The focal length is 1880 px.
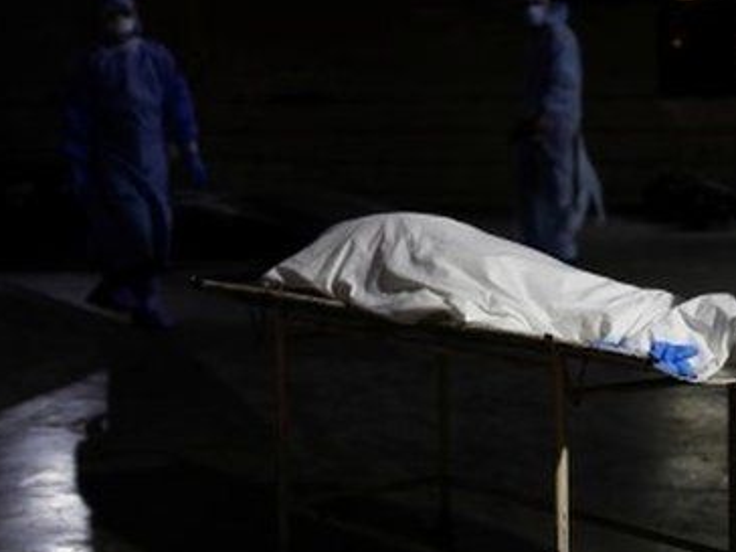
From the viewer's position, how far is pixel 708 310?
16.3ft

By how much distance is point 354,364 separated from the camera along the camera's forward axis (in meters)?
10.3

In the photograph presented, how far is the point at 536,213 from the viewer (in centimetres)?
1305

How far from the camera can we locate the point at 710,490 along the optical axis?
757cm

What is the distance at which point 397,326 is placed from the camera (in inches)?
216

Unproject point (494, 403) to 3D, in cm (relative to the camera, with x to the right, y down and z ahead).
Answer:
(62, 62, 923)

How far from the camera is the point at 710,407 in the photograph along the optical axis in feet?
30.1

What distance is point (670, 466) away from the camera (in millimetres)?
7966

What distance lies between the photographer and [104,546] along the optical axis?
272 inches

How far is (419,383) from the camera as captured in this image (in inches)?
383

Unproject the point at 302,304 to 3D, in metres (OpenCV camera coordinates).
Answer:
(-0.20, 0.09, 5.80)
